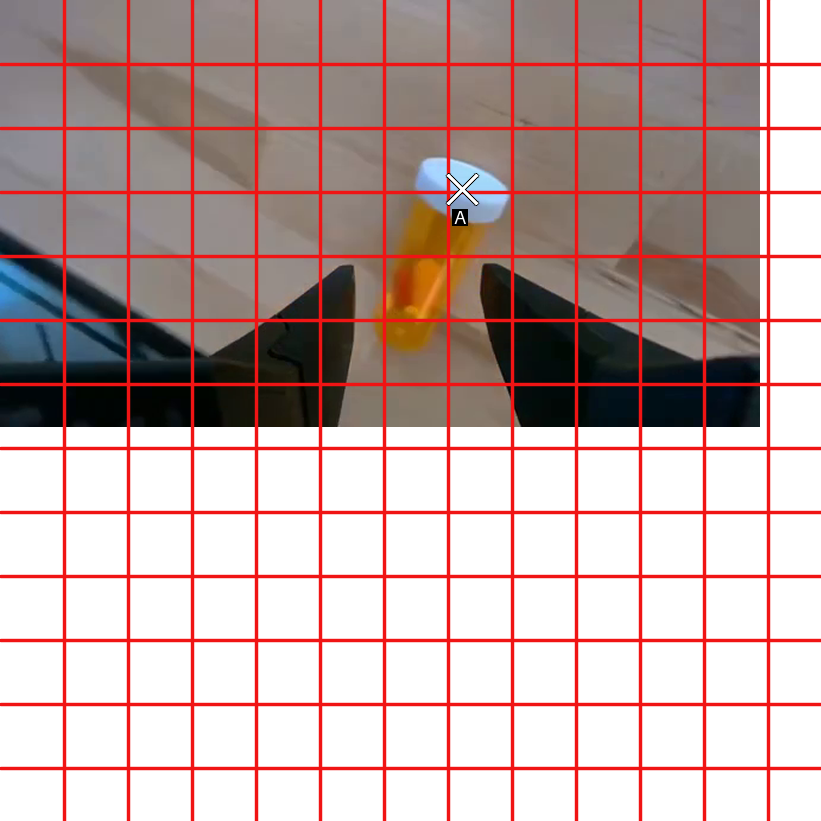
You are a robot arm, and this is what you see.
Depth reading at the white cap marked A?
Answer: Somewhere near 11.0 cm.
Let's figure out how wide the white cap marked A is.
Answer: I'd put it at 2.7 cm.
